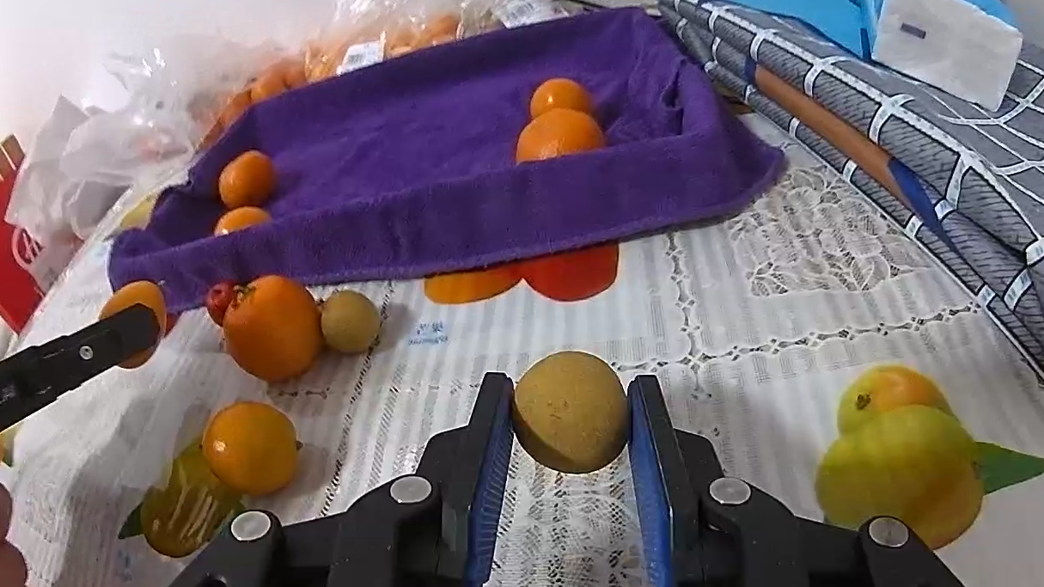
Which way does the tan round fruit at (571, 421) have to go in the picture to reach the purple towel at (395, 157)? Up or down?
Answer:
up
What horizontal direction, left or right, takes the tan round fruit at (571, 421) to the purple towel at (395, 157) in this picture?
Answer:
left
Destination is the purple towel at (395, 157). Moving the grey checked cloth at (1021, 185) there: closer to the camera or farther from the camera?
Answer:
farther
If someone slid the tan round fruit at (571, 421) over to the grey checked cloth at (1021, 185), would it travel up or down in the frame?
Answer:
up
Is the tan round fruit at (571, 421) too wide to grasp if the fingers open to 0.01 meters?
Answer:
yes
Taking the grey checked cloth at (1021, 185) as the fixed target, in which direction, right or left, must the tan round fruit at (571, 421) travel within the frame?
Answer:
right
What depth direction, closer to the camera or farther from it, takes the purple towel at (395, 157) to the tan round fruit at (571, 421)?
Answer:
closer
